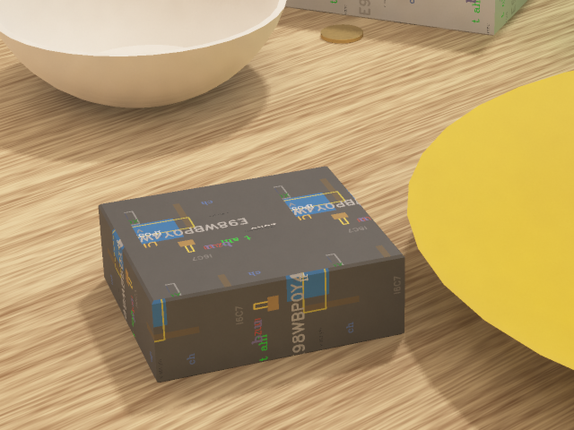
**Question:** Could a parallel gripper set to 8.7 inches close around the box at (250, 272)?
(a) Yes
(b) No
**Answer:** (a) Yes

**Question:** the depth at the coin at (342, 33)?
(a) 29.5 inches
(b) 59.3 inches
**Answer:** (a) 29.5 inches

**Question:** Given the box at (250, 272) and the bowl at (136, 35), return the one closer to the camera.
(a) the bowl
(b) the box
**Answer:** (b) the box

